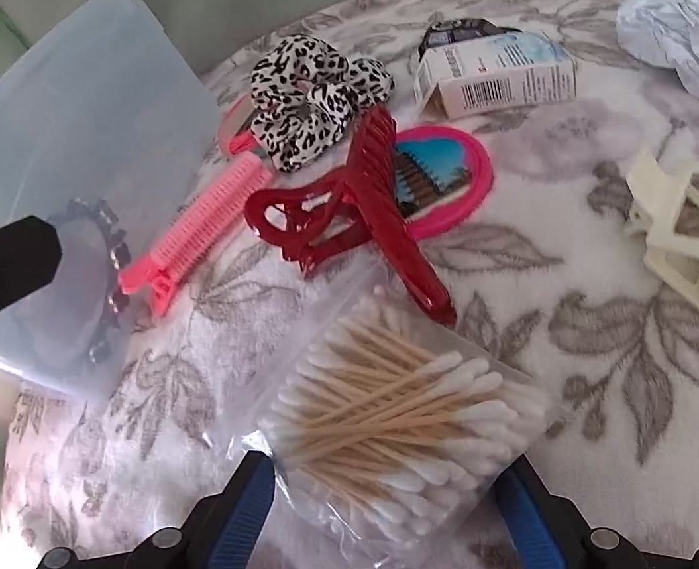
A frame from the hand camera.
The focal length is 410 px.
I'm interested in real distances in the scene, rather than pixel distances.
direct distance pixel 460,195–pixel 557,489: 118 mm
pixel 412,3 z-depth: 313 mm
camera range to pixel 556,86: 166 mm
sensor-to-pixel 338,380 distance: 115 mm
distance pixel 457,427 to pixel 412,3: 373 mm
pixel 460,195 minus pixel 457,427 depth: 66 mm
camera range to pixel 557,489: 93 mm
